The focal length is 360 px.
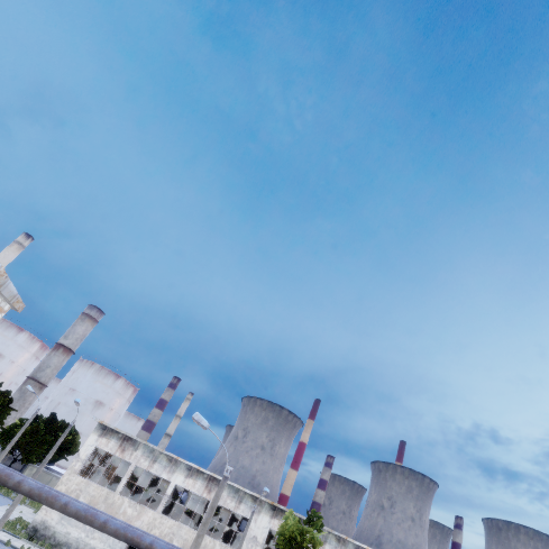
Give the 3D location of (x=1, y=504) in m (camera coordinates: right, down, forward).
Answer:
(-27.86, 23.81, 36.29)

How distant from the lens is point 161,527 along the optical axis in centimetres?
3063

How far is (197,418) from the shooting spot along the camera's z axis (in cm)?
1525

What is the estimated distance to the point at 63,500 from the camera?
1536cm

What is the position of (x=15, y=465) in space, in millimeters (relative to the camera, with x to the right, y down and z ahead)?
(-35756, 26734, 49348)

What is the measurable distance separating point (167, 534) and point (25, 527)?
1266 centimetres

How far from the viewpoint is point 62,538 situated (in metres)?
29.0

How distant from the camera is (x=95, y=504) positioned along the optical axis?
30628 millimetres

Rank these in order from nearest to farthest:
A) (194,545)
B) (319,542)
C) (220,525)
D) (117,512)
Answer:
1. (194,545)
2. (319,542)
3. (117,512)
4. (220,525)

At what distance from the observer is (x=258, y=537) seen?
3158cm

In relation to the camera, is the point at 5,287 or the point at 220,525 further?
the point at 220,525

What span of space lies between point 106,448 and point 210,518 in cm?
2460

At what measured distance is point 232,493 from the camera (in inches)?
1303

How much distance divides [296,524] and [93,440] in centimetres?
2352

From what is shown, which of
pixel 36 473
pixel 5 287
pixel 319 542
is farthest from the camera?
pixel 36 473

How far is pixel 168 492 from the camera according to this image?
3215 centimetres

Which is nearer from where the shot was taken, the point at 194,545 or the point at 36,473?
the point at 194,545

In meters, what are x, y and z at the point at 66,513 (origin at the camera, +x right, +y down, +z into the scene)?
(-8.93, 10.41, 15.14)

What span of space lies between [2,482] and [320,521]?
15.1 meters

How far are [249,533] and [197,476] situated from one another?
7.10 metres

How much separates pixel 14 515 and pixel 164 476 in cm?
1560

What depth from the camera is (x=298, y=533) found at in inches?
714

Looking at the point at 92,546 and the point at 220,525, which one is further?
the point at 220,525
